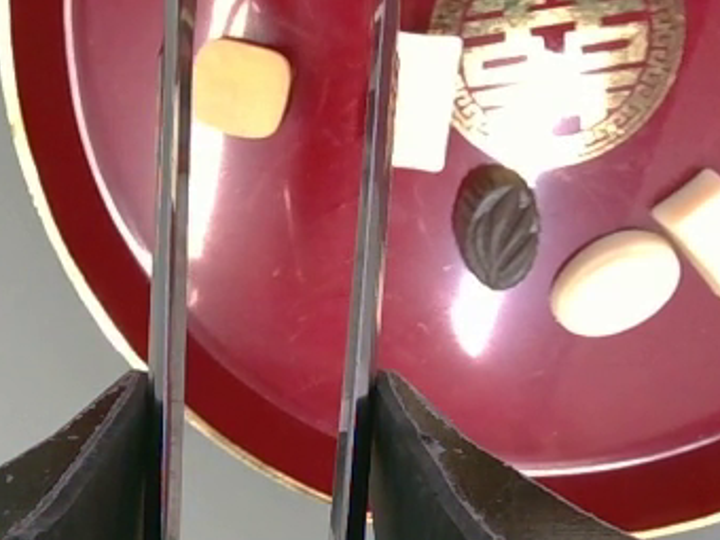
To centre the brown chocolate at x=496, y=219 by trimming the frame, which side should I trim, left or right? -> left
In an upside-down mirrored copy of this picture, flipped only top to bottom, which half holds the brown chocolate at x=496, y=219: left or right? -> right
